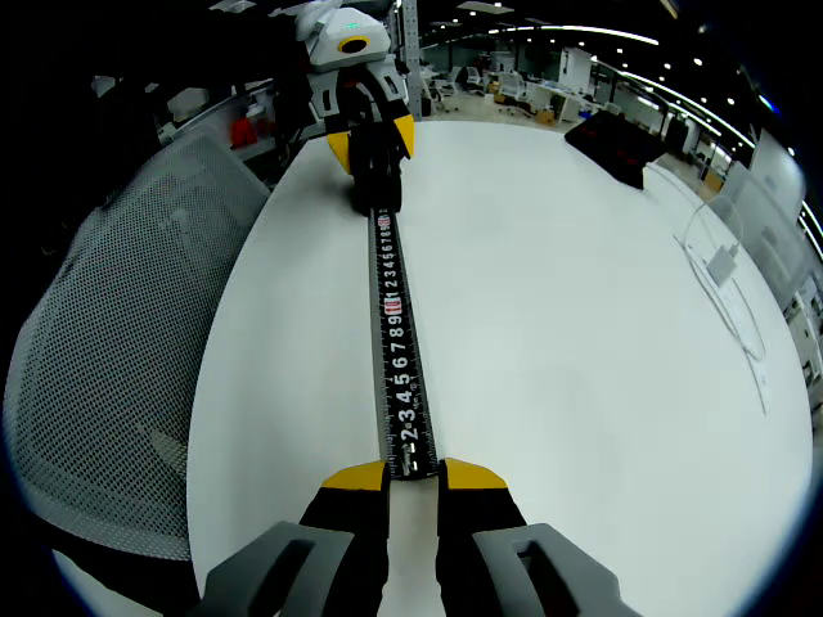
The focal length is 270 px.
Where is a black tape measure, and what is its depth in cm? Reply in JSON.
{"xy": [409, 453], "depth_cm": 12.2}
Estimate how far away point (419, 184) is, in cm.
26.9
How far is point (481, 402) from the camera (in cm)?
14.4
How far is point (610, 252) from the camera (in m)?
0.206
